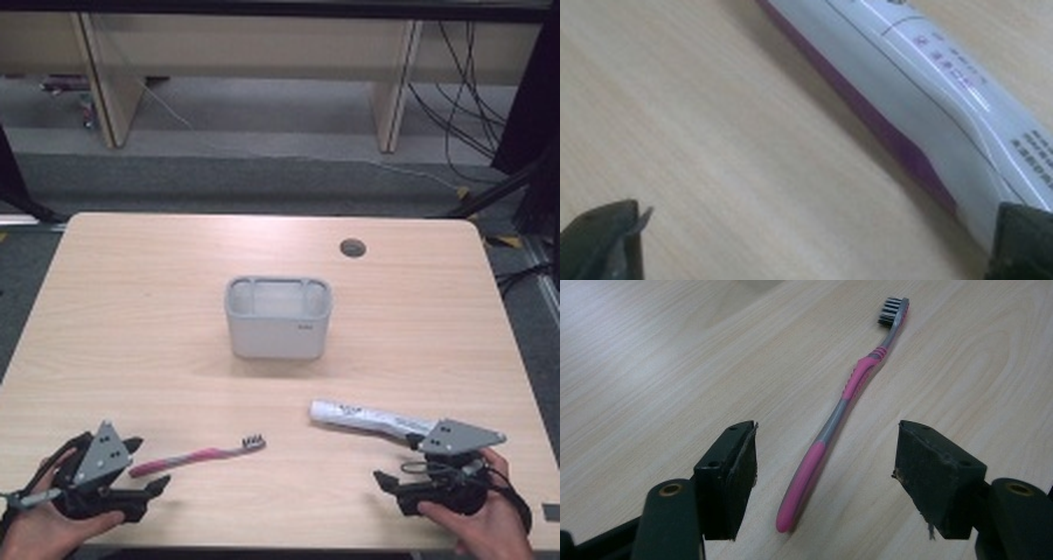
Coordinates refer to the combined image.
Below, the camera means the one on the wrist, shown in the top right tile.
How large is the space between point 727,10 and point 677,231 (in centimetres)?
8.8

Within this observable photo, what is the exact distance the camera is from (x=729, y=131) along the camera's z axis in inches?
6.22

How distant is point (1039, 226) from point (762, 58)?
0.375 ft

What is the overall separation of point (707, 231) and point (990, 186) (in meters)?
0.073

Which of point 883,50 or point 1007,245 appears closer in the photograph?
point 1007,245

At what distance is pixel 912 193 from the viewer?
14.8 centimetres

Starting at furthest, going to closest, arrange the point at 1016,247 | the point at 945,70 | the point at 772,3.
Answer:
1. the point at 772,3
2. the point at 945,70
3. the point at 1016,247

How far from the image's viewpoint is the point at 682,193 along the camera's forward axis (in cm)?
14.5

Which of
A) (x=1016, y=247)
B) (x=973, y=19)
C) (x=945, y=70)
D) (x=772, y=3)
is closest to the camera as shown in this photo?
(x=1016, y=247)

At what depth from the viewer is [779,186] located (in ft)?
0.484

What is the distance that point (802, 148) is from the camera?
6.12 inches

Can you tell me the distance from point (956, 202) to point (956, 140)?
0.052 ft

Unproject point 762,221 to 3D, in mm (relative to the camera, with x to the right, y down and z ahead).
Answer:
(-12, 23, 141)

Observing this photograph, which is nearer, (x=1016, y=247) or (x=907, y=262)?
(x=1016, y=247)

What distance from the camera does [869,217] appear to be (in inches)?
5.63

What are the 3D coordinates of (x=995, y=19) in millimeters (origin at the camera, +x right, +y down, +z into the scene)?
(65, -41, 190)

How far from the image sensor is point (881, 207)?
0.475 ft

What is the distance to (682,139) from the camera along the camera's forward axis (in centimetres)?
15.6

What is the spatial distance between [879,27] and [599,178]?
0.089m

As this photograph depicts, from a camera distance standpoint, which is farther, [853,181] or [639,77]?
[639,77]

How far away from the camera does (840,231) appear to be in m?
0.140

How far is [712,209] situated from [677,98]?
0.043 meters

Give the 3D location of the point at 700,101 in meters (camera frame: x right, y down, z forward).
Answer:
(-0.034, -0.012, 0.165)
